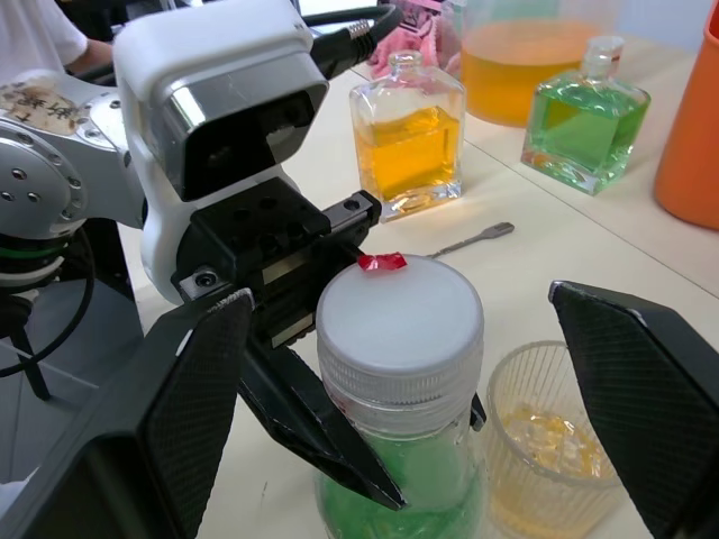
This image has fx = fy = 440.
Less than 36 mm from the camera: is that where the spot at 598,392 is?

no

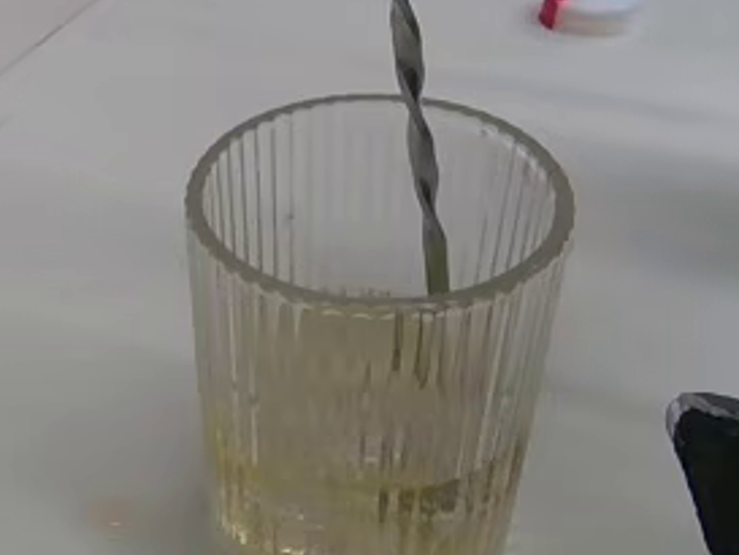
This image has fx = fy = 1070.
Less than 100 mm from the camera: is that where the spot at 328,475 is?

no

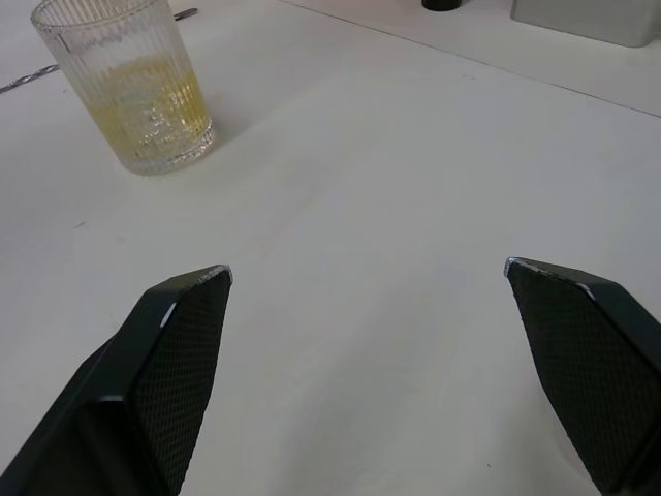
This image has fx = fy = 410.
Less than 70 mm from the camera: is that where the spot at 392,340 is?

no

